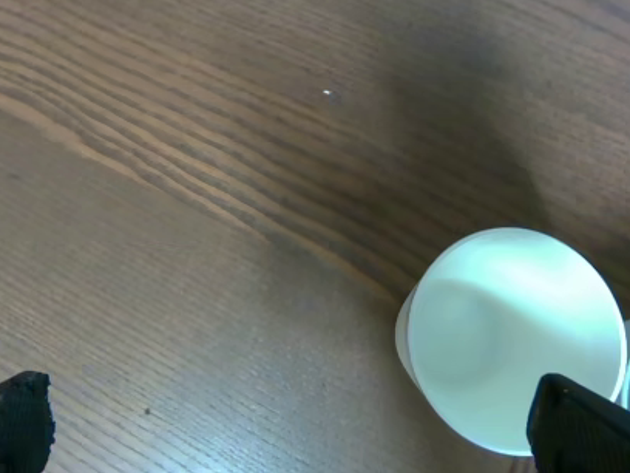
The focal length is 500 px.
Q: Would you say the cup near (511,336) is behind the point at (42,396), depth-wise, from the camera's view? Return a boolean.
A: True
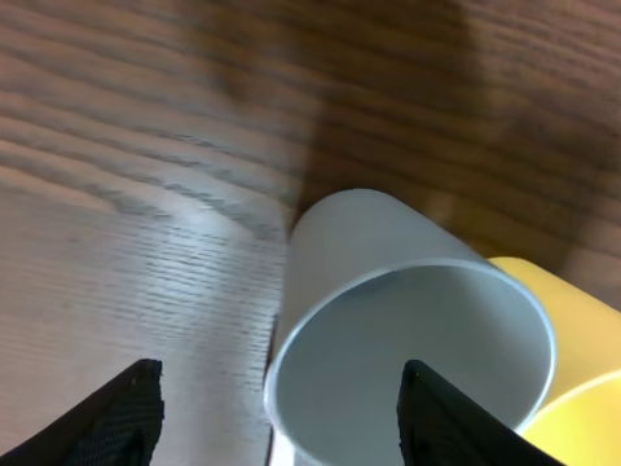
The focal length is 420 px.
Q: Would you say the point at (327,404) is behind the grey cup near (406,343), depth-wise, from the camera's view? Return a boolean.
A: False
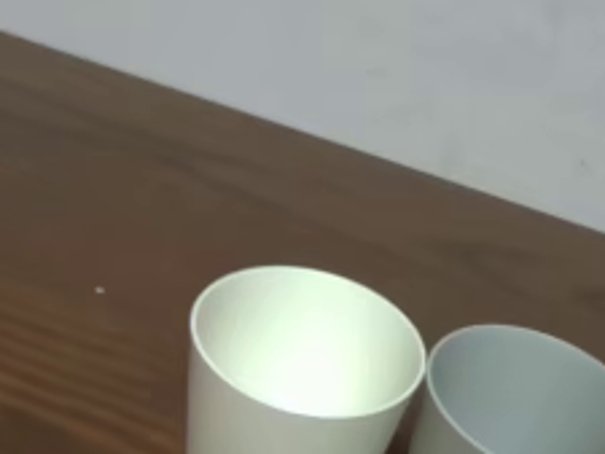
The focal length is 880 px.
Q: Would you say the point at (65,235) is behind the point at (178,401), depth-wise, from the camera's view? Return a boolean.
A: True
